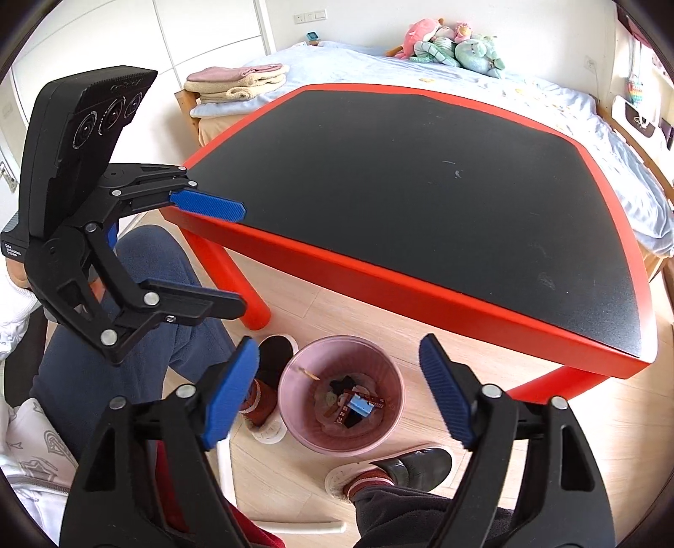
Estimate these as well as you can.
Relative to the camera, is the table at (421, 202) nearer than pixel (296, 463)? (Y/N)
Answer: Y
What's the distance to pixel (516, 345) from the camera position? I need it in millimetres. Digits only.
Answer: 173
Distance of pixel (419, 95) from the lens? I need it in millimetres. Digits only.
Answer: 427
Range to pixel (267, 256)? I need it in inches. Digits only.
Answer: 9.8
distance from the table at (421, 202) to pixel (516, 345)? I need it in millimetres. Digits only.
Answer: 157
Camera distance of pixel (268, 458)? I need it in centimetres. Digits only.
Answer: 48.9
